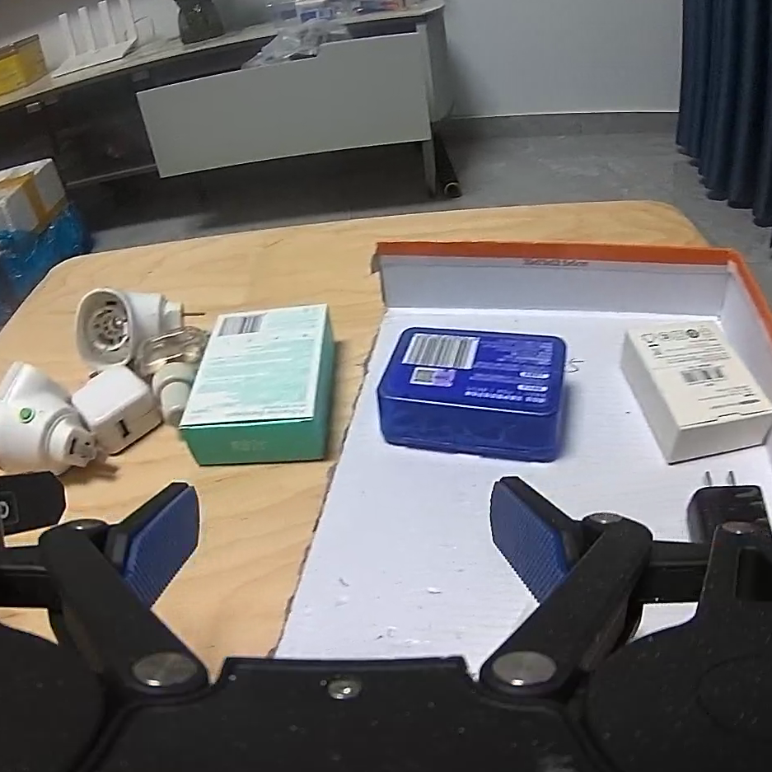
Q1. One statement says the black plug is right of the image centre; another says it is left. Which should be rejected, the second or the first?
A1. The second.

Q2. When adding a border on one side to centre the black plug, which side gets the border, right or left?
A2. Right.

